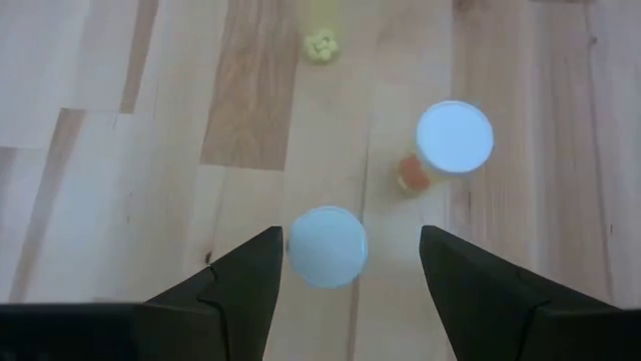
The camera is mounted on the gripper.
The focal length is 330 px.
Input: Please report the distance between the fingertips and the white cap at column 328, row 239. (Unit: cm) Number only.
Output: 0.9
